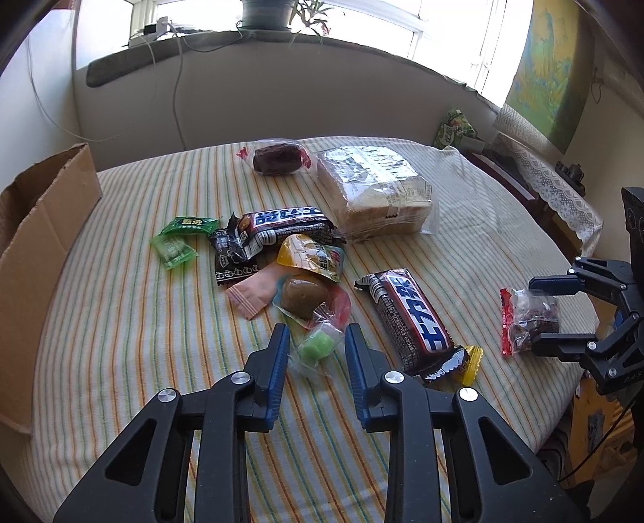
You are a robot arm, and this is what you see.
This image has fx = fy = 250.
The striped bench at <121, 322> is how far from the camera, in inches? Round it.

4 inches.

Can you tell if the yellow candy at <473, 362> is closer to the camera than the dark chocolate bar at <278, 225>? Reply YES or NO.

YES.

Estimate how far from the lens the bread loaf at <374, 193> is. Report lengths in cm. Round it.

17 centimetres.

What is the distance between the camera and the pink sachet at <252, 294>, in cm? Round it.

14 centimetres.

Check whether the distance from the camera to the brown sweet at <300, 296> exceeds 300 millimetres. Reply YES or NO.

NO.

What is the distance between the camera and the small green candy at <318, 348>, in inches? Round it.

4 inches.

